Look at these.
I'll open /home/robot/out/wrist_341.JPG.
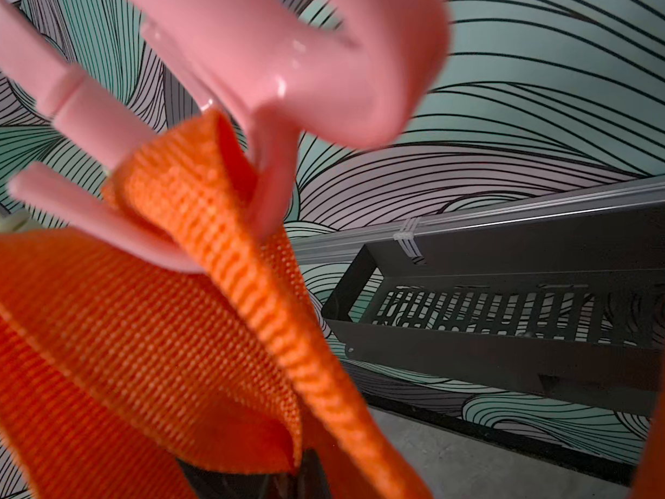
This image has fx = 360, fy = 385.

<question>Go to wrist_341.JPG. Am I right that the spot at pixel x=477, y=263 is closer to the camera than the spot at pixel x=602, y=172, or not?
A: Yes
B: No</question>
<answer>B: No</answer>
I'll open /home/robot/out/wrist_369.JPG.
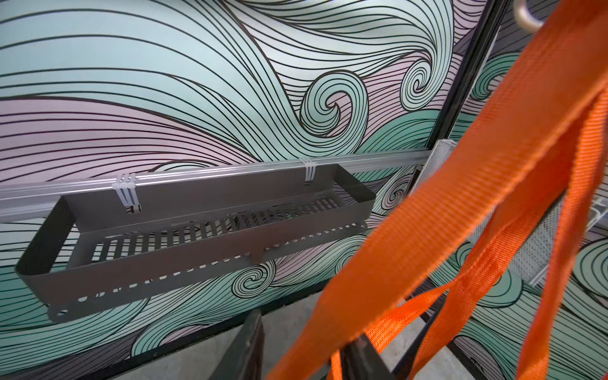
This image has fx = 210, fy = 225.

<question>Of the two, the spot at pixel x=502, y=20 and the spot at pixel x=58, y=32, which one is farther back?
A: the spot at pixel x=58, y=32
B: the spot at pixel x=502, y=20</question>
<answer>B: the spot at pixel x=502, y=20</answer>
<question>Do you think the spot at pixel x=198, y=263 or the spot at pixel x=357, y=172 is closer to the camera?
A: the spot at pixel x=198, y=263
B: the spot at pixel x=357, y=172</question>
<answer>A: the spot at pixel x=198, y=263</answer>
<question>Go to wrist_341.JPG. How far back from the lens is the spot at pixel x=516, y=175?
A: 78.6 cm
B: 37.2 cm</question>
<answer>B: 37.2 cm</answer>
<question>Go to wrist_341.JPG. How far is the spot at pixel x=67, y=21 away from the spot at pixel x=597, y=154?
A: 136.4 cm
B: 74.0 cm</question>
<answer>B: 74.0 cm</answer>
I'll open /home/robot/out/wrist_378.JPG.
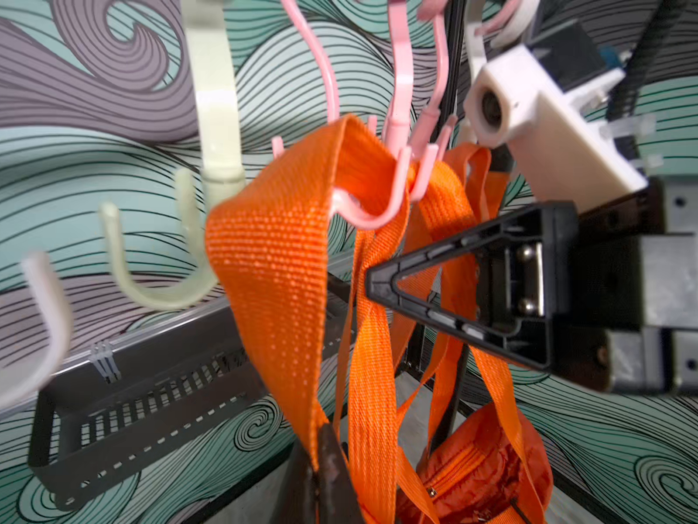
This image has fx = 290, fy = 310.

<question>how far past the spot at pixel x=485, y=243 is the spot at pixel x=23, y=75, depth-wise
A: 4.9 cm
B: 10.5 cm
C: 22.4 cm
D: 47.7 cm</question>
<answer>B: 10.5 cm</answer>
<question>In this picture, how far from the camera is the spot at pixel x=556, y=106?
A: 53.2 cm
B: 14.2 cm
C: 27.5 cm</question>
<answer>B: 14.2 cm</answer>
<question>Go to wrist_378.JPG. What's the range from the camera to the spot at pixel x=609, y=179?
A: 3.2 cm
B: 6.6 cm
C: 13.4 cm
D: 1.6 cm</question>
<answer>C: 13.4 cm</answer>
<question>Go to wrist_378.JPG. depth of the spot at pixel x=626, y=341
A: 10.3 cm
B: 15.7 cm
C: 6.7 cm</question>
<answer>A: 10.3 cm</answer>
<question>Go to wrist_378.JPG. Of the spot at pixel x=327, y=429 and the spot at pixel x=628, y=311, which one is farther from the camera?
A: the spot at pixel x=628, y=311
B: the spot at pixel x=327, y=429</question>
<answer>A: the spot at pixel x=628, y=311</answer>
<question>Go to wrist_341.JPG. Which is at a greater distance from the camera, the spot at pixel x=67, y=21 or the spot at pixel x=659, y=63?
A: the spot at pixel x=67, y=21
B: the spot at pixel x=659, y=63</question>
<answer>A: the spot at pixel x=67, y=21</answer>
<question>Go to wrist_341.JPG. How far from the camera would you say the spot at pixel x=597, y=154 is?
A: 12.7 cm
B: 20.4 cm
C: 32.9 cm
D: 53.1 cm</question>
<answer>C: 32.9 cm</answer>
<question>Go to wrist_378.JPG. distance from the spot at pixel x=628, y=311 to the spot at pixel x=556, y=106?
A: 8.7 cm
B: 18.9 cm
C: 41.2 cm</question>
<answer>A: 8.7 cm</answer>
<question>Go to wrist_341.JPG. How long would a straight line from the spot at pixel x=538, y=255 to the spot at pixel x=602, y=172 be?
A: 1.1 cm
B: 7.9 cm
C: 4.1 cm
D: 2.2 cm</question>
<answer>B: 7.9 cm</answer>
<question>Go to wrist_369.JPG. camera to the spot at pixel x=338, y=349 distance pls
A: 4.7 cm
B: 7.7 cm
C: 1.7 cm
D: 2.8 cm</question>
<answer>B: 7.7 cm</answer>
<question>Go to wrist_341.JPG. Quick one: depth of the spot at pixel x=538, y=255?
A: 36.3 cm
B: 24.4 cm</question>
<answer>A: 36.3 cm</answer>
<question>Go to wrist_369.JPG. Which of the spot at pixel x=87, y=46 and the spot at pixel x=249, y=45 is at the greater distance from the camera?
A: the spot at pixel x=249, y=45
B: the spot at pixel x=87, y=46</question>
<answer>A: the spot at pixel x=249, y=45</answer>
